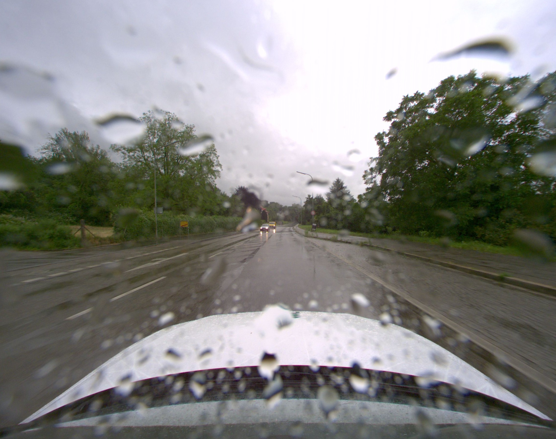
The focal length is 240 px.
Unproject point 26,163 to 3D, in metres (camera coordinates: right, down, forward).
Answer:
(-62.02, -13.59, 58.06)

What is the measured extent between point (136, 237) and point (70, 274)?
13742 millimetres

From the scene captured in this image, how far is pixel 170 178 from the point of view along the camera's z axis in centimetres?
3751

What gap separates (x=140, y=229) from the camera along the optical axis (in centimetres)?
1987

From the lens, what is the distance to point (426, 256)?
9.36 meters

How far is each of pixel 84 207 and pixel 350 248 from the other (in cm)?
5620

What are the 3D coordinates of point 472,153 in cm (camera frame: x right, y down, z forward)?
(1216, -406, 1491)

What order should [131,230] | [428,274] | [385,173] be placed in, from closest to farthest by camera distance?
[428,274] < [131,230] < [385,173]

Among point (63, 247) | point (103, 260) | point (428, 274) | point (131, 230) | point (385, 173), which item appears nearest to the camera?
point (428, 274)

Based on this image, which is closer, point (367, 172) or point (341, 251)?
point (341, 251)

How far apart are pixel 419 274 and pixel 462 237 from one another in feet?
36.9

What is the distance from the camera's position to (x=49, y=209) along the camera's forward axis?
146 feet

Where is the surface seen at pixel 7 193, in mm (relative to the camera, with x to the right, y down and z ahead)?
(-40875, -3869, 35496)

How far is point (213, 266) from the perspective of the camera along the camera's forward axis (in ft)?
26.1

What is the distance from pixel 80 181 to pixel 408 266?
219 ft

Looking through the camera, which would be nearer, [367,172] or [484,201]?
[484,201]

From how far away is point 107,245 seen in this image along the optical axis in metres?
16.2

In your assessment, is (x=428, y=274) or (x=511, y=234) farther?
(x=511, y=234)

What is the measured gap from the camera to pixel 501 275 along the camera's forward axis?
240 inches

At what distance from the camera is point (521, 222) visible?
40.6ft

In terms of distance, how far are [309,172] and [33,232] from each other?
2917 centimetres

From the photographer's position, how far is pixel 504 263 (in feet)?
24.0

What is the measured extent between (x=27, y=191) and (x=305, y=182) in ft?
143
